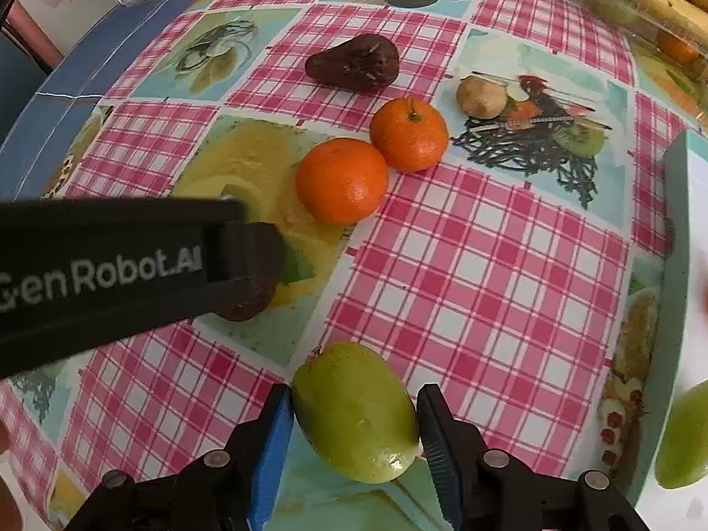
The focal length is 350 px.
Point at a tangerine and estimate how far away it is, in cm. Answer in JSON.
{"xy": [342, 177], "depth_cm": 13.1}
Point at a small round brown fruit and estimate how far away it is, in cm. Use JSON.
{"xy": [482, 100], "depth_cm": 14.4}
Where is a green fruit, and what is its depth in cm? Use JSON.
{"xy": [354, 409], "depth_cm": 10.2}
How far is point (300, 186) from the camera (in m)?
0.139
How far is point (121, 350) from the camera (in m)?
0.162
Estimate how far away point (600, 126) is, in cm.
14.8
